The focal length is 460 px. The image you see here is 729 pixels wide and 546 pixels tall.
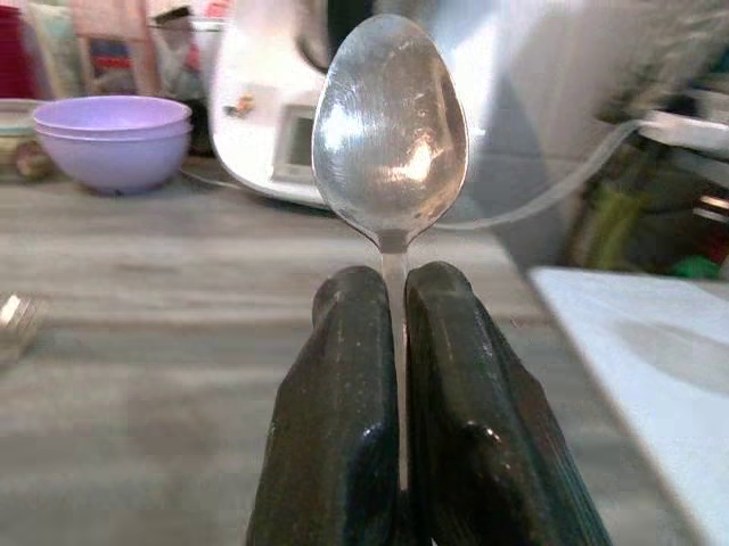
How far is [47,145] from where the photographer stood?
16.99 inches

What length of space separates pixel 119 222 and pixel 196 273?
0.421 ft

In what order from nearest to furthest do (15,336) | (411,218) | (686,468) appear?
1. (411,218)
2. (686,468)
3. (15,336)

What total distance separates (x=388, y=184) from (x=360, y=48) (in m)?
0.039

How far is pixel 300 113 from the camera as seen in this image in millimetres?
469

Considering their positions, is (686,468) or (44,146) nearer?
(686,468)

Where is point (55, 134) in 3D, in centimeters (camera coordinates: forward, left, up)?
(41.9, 28.5, 12.0)

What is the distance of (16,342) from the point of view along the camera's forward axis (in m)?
0.251

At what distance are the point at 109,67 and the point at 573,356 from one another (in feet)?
1.911

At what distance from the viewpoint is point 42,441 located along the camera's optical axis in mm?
196

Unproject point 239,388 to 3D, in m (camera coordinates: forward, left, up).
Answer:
(0.235, 0.065, -0.062)

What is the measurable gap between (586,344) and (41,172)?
54.3 centimetres

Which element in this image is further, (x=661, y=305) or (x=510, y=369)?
(x=661, y=305)

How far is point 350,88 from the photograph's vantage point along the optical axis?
0.125m

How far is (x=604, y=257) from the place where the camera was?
2.176ft

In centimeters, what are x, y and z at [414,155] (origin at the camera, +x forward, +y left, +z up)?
(12.2, -1.3, 2.9)

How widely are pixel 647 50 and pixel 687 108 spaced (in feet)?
0.284

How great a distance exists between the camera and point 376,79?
125 mm

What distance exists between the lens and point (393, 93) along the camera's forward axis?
125 millimetres

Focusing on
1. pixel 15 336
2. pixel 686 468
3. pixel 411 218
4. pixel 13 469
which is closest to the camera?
pixel 411 218

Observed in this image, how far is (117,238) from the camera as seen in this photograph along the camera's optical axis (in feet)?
1.252

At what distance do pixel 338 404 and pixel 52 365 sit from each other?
243 mm

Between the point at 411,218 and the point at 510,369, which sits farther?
the point at 411,218
